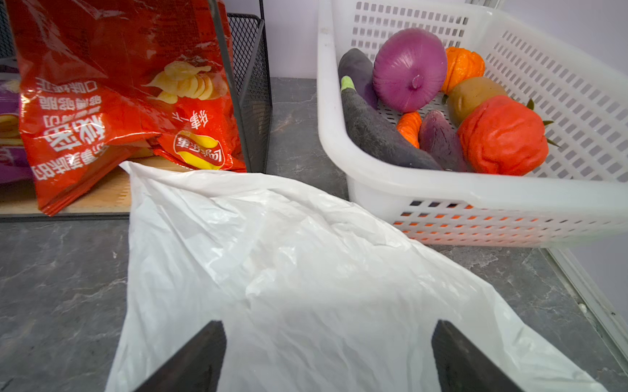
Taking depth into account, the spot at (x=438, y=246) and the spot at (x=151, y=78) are 28 centimeters apart.
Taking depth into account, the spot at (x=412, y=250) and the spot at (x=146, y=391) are 12 centimeters apart.
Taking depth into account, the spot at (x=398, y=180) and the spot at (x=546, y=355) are 11 centimeters apart.
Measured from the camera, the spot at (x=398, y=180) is 10 centimeters away.
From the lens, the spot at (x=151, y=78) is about 22 centimeters away.
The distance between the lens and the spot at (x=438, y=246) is 20 centimeters.
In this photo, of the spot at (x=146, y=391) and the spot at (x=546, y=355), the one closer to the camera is the spot at (x=146, y=391).
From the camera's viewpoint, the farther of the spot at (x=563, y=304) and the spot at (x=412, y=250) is the spot at (x=563, y=304).
